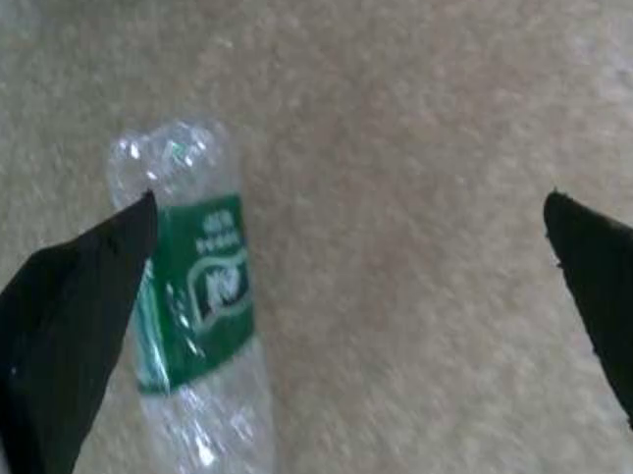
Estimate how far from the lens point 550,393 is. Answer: Roughly 283 mm from the viewpoint.
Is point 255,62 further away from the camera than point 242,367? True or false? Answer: True.
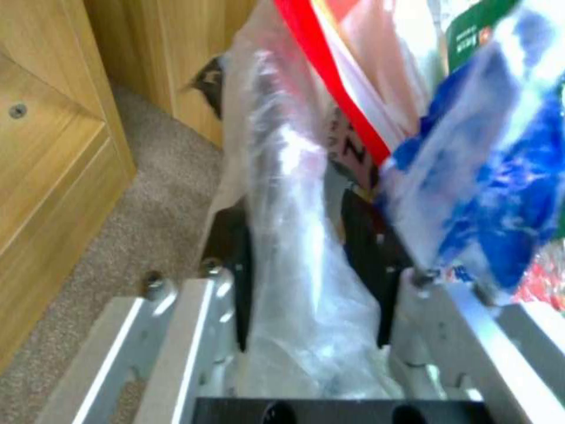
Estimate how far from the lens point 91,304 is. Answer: Roughly 303 mm from the viewpoint.
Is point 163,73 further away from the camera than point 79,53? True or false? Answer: True.
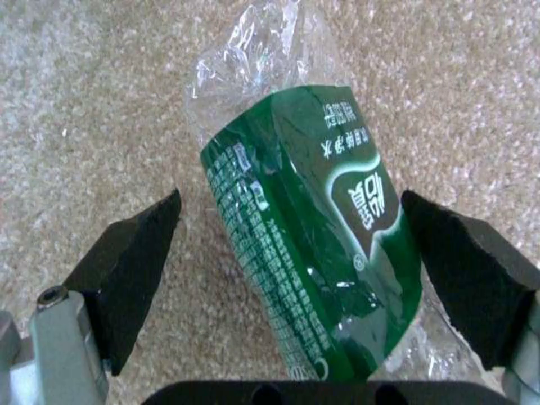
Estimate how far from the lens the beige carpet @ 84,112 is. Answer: Roughly 144 mm from the viewpoint.
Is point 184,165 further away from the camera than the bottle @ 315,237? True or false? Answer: True.
